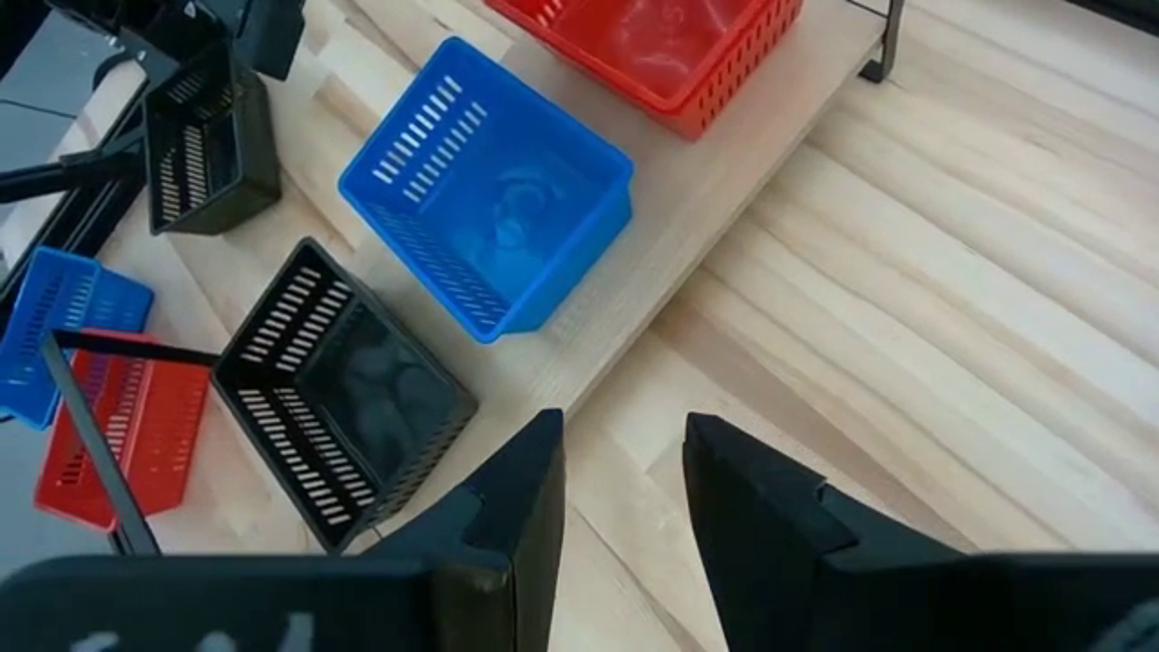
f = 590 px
Is the black basket at (191, 172) narrow enough for a 0.28 m grip? Yep.
Judging by the image, which way, down or up, should the red basket at (142, 392) go to reach the black basket at (191, 172)? Up.
With the corner blue basket at (484, 182) as the fixed target, is the red basket at (142, 392) moved down or up in the image? Up.
Which way along the image's horizontal axis does the corner blue basket at (484, 182) need to go to meet the red basket at (142, 392)? Reply with left or right. Left.
right or left: where does the black basket at (191, 172) have to go to get to the corner blue basket at (484, 182)? Right.
Does the corner blue basket at (484, 182) have to move farther from or closer to the camera to get to the black basket at (191, 172)? Farther.
